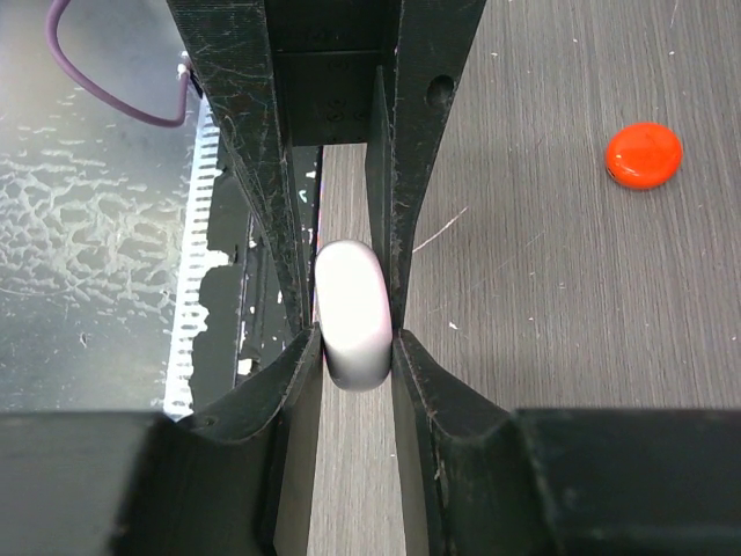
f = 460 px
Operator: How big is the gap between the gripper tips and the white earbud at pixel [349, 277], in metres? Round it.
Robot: around 0.03 metres
